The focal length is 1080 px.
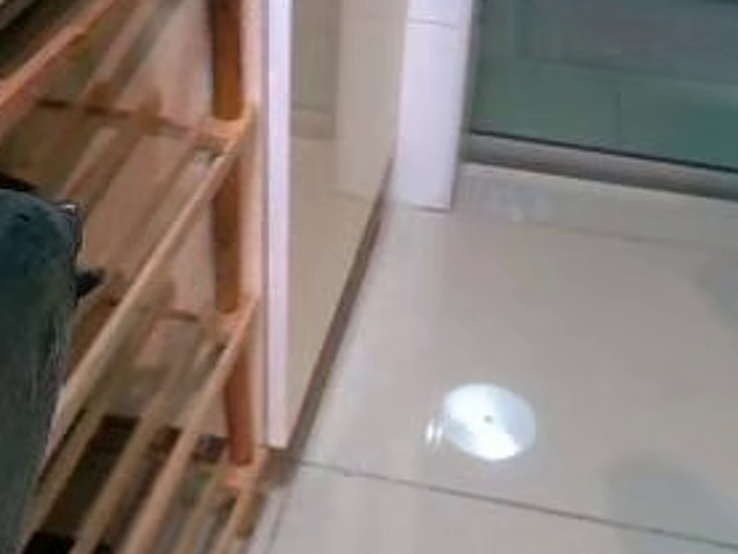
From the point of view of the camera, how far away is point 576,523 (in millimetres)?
1023

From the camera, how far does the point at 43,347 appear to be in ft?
0.301

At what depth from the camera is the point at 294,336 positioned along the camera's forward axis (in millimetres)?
933

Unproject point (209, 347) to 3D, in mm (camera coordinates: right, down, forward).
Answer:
(-122, 52, 841)

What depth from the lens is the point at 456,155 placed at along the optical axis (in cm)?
126.7

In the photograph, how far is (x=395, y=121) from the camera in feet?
4.037

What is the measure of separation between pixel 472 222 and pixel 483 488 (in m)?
0.411

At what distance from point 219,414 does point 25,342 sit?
0.830m

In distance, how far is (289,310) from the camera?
0.896 metres

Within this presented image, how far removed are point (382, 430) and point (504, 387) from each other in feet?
0.459

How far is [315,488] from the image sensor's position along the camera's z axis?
3.414 feet

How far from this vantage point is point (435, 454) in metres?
1.073

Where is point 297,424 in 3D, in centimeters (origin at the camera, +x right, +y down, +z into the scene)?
(-7.0, 14.1, 108.9)

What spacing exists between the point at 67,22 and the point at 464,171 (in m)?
0.998

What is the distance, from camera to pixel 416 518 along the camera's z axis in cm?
102.2

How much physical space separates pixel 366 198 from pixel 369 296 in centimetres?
14.0

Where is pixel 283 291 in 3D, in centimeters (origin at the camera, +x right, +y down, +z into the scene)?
(-6.8, 1.0, 87.5)

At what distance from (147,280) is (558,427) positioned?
57.4 cm
